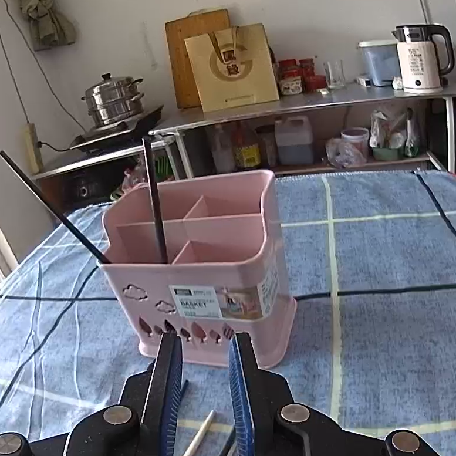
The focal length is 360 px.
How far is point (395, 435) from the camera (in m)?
0.066
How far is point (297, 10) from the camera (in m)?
1.279
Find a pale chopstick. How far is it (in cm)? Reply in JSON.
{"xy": [202, 431], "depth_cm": 25.6}
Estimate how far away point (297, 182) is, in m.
0.585
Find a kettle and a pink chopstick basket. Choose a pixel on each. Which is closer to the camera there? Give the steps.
Kettle: pixel (421, 70), depth ≈ 91.0 cm
Pink chopstick basket: pixel (222, 282), depth ≈ 26.2 cm
Comparison: 26.2 < 91.0
Closer to the camera: pink chopstick basket
